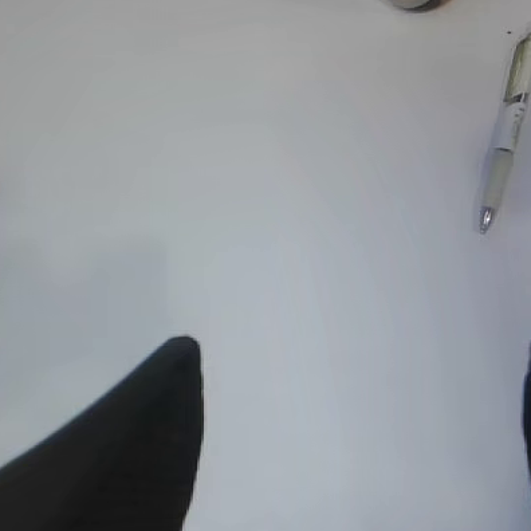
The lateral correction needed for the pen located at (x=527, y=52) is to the right.
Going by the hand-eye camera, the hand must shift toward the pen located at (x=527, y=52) up.
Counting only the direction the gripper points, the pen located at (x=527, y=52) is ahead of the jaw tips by 333 millimeters.
